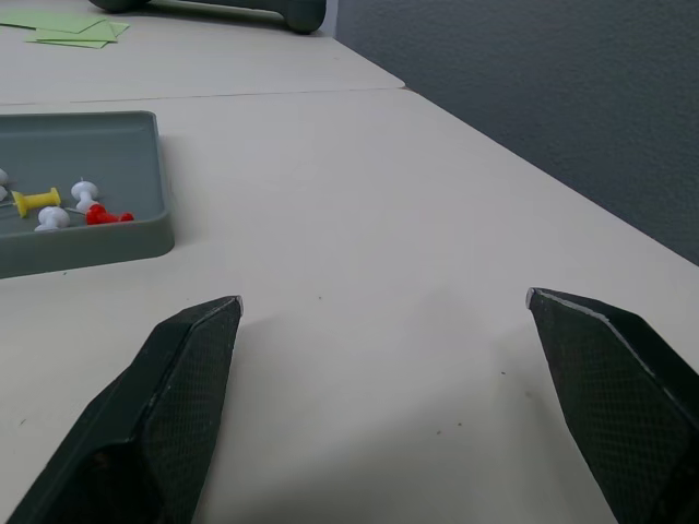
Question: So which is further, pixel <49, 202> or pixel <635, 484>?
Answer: Pixel <49, 202>.

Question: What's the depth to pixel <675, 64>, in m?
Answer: 0.376m.

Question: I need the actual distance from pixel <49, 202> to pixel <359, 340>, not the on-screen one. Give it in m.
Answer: 0.121m.

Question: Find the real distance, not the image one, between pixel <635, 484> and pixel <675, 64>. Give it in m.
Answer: 0.449m.

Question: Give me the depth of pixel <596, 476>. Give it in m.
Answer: 0.074m.

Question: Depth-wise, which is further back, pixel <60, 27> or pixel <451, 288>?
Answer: Pixel <60, 27>.

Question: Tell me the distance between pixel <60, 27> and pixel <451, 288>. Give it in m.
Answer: 0.414m.

